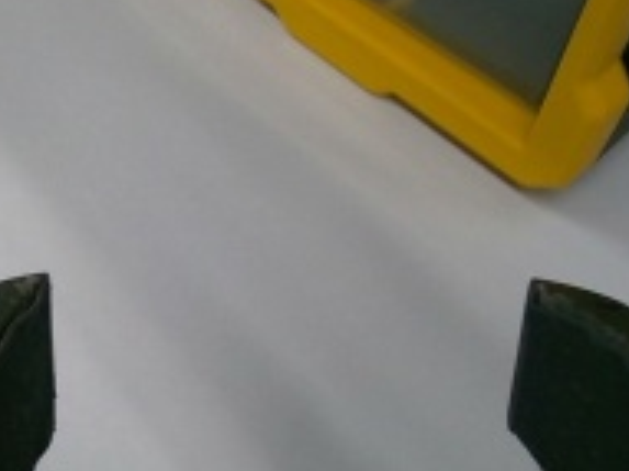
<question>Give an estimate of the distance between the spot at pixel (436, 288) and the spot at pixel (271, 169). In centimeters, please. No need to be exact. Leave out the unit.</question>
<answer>7</answer>
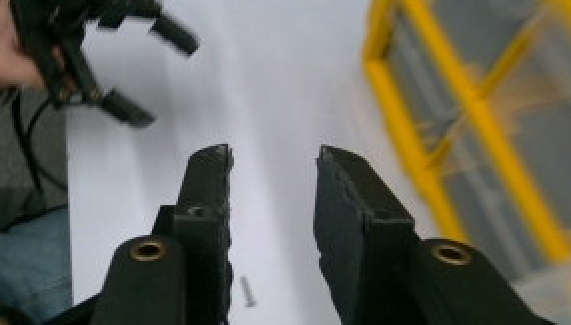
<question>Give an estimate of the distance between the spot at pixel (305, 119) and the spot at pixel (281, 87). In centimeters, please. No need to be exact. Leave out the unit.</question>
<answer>5</answer>
